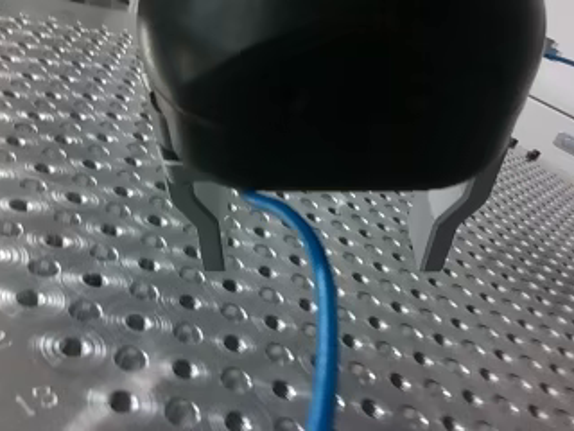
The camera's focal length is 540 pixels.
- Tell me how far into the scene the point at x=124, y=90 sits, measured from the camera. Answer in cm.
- Around 29.7 centimeters.
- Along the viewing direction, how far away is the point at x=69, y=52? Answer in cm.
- That's 31.5 centimeters.
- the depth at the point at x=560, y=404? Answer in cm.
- The point at x=560, y=404 sits about 20.3 centimeters away.
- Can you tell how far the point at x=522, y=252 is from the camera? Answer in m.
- Looks like 0.334 meters.
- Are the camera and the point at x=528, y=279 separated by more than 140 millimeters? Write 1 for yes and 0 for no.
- 1
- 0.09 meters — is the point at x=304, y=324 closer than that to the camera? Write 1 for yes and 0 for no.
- 0
